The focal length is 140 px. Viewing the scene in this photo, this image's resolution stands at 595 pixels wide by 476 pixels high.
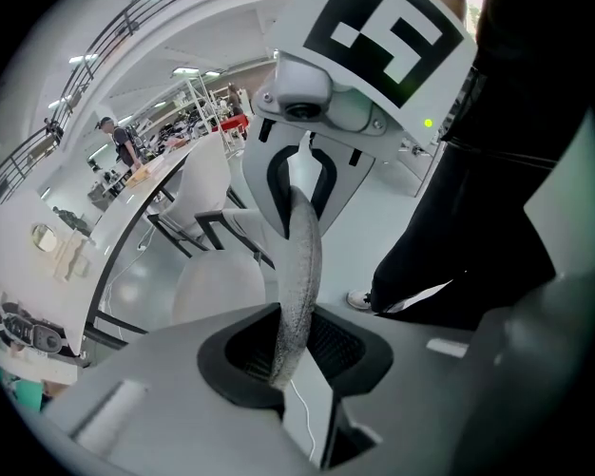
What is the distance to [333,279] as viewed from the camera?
86.6 cm

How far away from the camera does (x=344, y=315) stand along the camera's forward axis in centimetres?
7.9

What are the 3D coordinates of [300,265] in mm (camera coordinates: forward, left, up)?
(104, -2, -20)

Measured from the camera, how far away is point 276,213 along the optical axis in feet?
0.420

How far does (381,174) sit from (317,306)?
171.4 cm

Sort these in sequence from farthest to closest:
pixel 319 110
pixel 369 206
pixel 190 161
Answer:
pixel 369 206 > pixel 190 161 > pixel 319 110

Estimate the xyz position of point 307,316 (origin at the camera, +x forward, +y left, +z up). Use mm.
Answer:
(88, -7, -52)

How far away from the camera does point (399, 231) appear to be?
96.7cm

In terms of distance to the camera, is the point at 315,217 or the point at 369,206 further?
the point at 369,206

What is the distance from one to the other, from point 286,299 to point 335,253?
0.910 metres

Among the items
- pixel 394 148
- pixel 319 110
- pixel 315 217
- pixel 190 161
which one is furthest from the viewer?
pixel 190 161

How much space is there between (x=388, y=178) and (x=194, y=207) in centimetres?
168.2

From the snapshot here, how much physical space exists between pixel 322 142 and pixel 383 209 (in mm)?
1249

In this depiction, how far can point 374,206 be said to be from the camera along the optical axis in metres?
1.129

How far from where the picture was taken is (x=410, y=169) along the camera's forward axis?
3.623 feet

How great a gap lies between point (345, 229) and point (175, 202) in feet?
3.415

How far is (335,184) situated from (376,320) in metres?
0.097

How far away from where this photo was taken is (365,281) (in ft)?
2.700

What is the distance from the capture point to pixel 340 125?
0.076 metres

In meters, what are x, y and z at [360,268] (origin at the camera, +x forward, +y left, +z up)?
(0.874, -0.407, -0.197)

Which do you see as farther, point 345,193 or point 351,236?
point 351,236

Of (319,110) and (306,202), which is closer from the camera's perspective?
(319,110)

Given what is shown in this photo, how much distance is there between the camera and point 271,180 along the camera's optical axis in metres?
0.109
